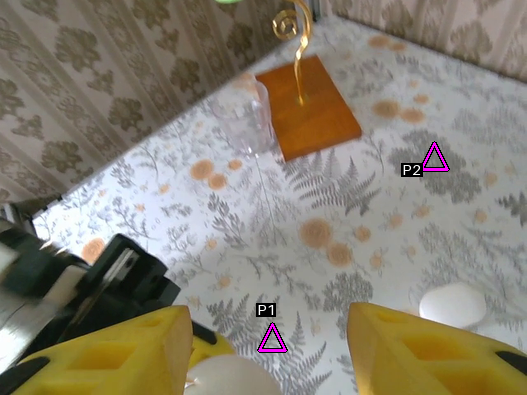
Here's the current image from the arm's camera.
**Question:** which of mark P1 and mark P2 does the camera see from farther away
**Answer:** mark P2

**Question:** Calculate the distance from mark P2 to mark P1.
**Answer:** 31.7 centimeters

